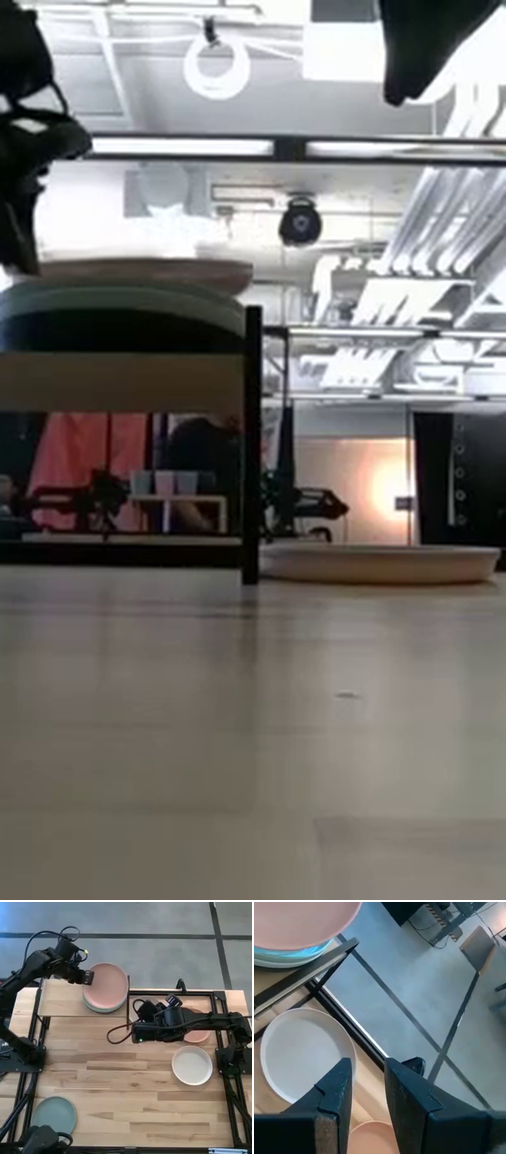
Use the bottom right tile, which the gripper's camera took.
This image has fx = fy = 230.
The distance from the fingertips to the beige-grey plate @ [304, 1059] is 33 cm.
